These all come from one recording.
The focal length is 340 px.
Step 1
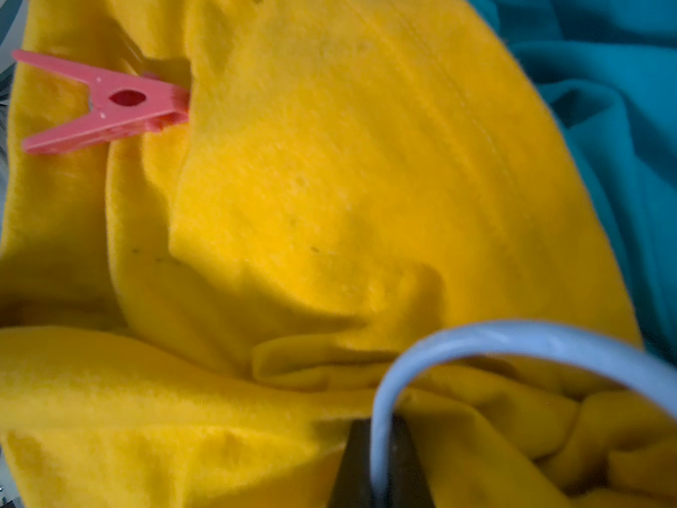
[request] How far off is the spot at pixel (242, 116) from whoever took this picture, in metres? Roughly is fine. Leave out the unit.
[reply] 0.10
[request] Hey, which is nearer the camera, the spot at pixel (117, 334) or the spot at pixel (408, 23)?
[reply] spot at pixel (408, 23)
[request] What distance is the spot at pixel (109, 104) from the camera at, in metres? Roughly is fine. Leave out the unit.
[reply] 0.11
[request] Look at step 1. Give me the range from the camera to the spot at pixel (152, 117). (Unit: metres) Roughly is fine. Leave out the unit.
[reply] 0.11
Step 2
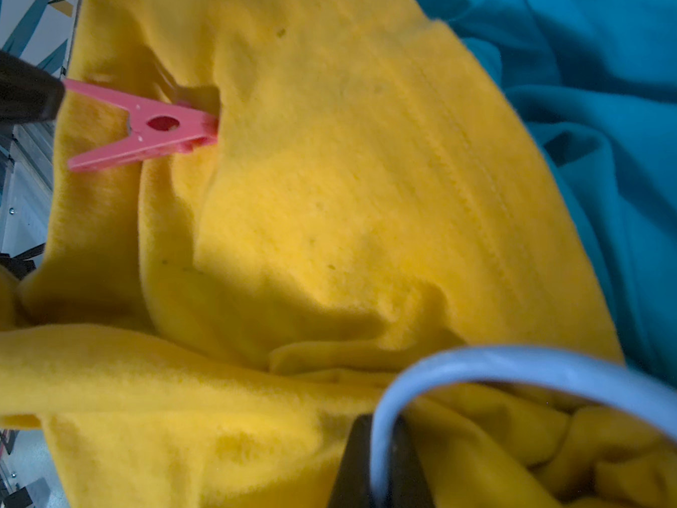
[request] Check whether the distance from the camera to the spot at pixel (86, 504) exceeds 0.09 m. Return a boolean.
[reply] true
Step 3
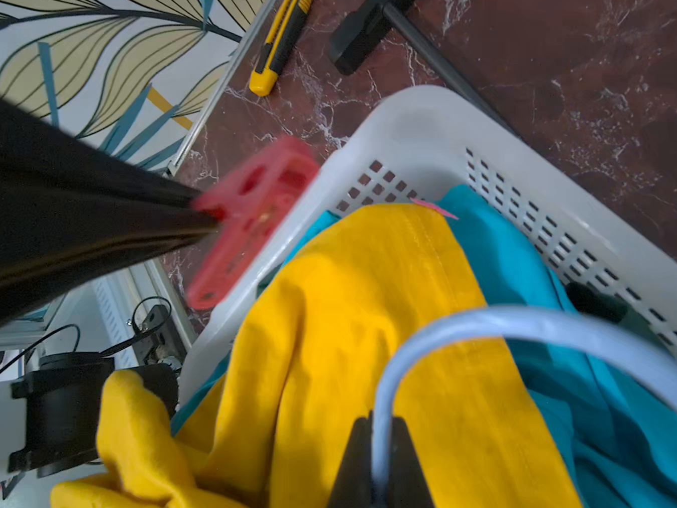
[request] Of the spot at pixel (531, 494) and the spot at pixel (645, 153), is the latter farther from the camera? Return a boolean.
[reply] true
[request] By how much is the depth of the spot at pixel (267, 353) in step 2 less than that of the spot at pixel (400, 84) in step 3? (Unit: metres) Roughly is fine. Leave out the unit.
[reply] 0.18
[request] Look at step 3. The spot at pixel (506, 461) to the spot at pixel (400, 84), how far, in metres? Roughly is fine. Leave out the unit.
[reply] 0.28
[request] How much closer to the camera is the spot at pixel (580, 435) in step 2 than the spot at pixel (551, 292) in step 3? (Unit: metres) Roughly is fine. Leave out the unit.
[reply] 0.07
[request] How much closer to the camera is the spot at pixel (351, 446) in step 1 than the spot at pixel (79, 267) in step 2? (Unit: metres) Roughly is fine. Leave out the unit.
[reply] 0.06
